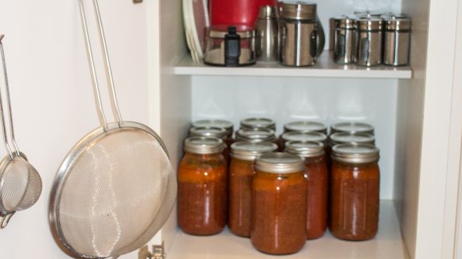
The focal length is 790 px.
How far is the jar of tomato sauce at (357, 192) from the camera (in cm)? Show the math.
Edge pixels: (355, 144), (354, 241)
Actual size ≈ 19.8 cm
Size in the image = √((355 − 354)² + (241 − 144)²) = 97 px
Distance from the camera = focal length × actual size ÷ size in the image = 790 × 19.8 ÷ 97 = 161.3 cm
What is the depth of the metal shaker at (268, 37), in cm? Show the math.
Edge pixels: (267, 5), (267, 63)
Actual size ≈ 11.6 cm
Size in the image = 63 − 5 = 58 px
Distance from the camera = focal length × actual size ÷ size in the image = 790 × 11.6 ÷ 58 = 158.0 cm
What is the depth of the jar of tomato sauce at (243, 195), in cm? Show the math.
Edge pixels: (263, 142), (235, 236)
Actual size ≈ 20.1 cm
Size in the image = √((263 − 235)² + (236 − 142)²) = 98 px
Distance from the camera = focal length × actual size ÷ size in the image = 790 × 20.1 ÷ 98 = 162.0 cm
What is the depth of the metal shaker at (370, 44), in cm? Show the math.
Edge pixels: (370, 15), (369, 68)
Actual size ≈ 10.3 cm
Size in the image = √((370 − 369)² + (68 − 15)²) = 53 px
Distance from the camera = focal length × actual size ÷ size in the image = 790 × 10.3 ÷ 53 = 153.5 cm
